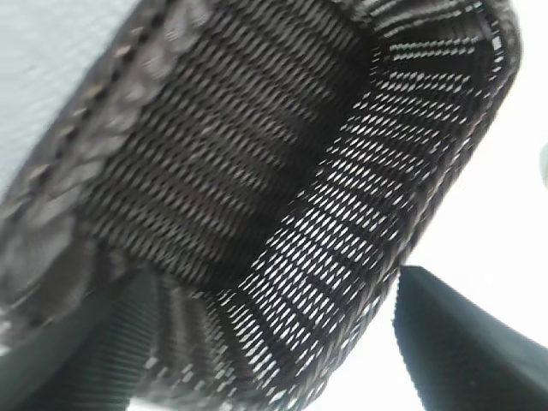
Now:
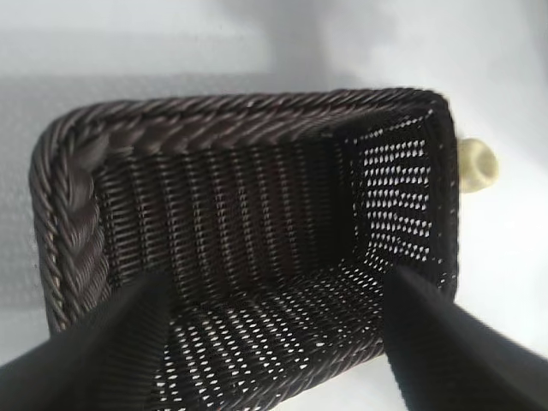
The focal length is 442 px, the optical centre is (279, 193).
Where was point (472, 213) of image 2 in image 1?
out of view
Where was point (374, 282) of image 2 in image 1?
hidden
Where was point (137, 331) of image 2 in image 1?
on the gripper
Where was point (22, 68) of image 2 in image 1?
out of view
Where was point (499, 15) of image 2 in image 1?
out of view
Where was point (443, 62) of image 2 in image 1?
out of view
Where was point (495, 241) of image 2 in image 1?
out of view
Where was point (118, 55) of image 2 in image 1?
out of view
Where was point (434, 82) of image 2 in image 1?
out of view
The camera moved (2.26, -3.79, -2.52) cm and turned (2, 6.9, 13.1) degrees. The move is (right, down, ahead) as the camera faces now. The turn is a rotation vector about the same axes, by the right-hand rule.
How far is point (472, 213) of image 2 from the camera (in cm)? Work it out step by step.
In image 1: out of view, so can't triangulate
Depth: about 49.4 cm
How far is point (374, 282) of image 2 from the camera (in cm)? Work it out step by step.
In image 1: hidden, so can't triangulate
Depth: about 36.0 cm
